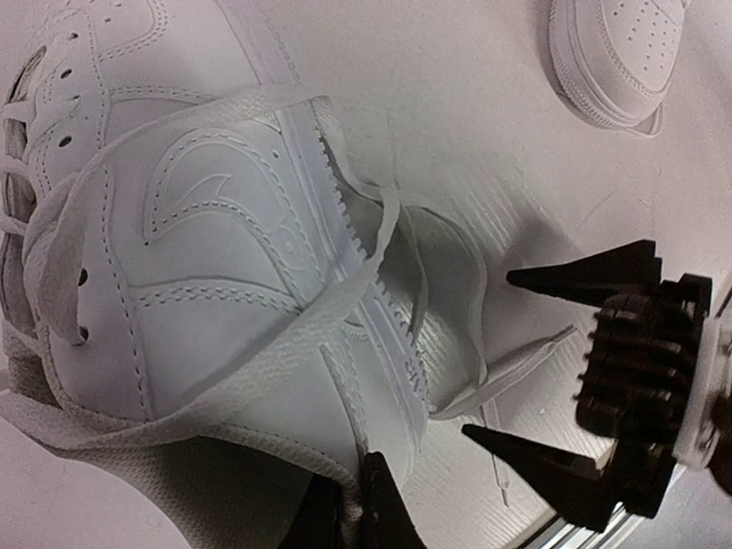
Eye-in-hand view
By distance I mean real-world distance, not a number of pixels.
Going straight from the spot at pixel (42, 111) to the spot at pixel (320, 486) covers 18 cm.
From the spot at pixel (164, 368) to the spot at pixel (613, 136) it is 27 cm.
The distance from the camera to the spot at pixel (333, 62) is 18 cm.
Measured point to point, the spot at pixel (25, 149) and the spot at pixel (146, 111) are 6 cm apart.
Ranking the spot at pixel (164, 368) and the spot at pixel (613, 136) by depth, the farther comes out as the spot at pixel (613, 136).
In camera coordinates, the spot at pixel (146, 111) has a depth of 13 cm.
